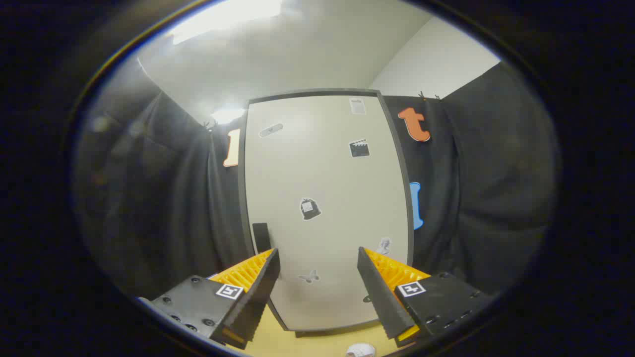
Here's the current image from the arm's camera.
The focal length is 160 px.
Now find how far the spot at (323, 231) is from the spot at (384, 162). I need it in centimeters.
18.0 centimeters
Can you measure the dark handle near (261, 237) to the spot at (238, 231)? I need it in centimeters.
73.3 centimeters
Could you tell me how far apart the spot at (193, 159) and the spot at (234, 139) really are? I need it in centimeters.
32.5 centimeters
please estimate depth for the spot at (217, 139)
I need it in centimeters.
94.9 centimeters
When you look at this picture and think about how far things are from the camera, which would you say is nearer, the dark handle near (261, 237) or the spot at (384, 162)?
The dark handle near (261, 237)
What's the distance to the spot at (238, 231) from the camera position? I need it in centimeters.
82.1 centimeters
